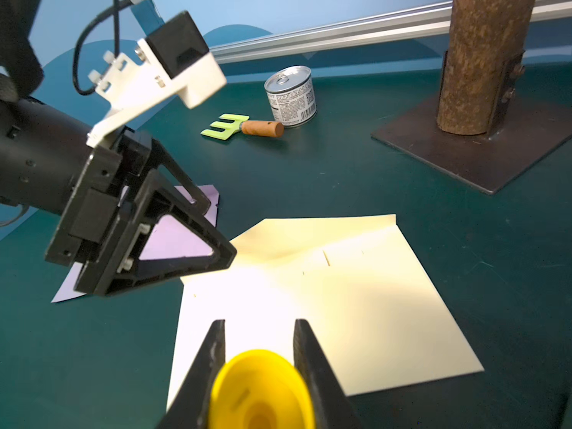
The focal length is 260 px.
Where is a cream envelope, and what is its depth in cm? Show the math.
Position in the image: (337, 273)
Opposite edges: (179, 315), (440, 298)
Span in the image = √((440 − 179)² + (315 − 298)²) = 262 px
Physical span ≈ 23.1 cm
Distance from the camera = focal length × physical span / span in the image = 260 × 23.1 / 262 = 22.9 cm
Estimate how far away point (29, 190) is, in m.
0.142
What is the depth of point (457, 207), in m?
0.245
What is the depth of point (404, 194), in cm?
27.4
